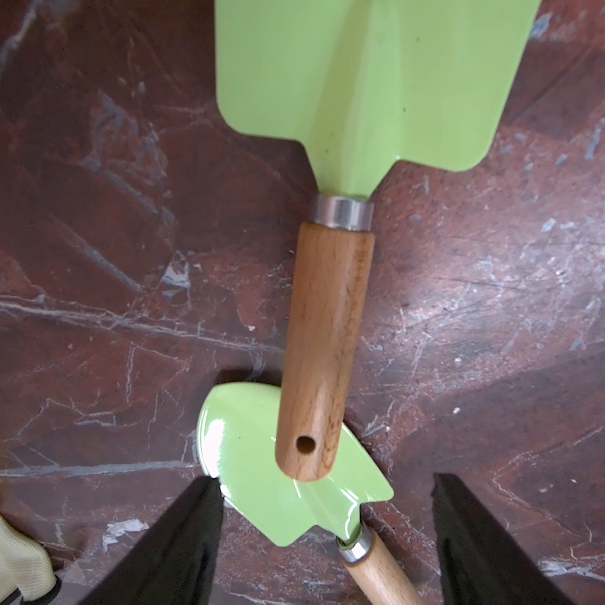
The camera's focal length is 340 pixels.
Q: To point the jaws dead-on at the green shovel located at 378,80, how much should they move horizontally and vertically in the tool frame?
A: Right: 1.4 cm; up: 9.6 cm
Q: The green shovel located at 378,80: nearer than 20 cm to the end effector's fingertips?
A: Yes
